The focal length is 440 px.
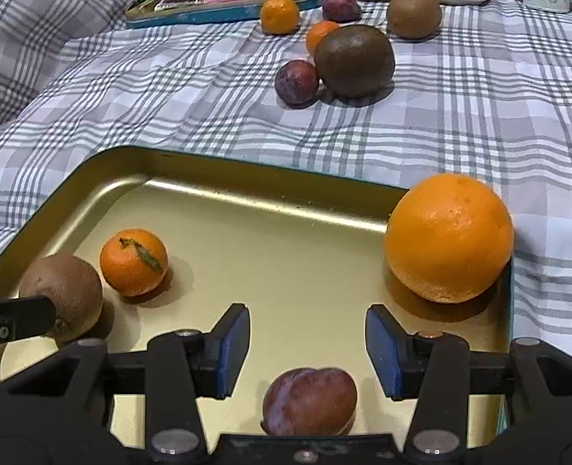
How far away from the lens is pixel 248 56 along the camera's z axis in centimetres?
43.8

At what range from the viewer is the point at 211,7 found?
0.508 meters

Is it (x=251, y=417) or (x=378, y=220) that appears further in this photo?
(x=378, y=220)

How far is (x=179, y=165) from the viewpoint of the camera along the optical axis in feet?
1.054

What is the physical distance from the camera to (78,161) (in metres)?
0.362

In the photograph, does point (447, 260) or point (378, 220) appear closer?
point (447, 260)

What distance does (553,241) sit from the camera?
232 mm

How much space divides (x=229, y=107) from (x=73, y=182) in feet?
0.482

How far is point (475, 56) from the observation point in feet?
1.209

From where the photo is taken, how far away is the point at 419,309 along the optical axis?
240mm

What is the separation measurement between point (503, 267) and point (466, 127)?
0.136 metres

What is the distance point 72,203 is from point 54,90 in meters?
0.261

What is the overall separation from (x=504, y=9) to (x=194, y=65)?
1.206 feet

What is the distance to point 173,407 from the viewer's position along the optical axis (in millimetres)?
68

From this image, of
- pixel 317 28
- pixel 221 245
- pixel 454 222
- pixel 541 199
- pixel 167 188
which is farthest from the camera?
pixel 317 28

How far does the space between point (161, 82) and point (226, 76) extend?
7.3 cm

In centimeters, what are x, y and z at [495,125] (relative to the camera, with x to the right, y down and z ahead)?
(15.5, -7.8, 29.8)

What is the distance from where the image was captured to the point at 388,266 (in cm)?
26.3

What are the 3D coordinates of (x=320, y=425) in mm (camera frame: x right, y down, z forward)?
(12, 72, 154)

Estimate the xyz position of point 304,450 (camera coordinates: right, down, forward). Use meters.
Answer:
(0.002, 0.031, 0.057)

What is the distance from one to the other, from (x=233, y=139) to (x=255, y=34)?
0.660 feet

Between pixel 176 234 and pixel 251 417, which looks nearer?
pixel 251 417

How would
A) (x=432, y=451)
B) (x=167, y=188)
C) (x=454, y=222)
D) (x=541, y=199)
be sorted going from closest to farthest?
(x=432, y=451) < (x=454, y=222) < (x=541, y=199) < (x=167, y=188)
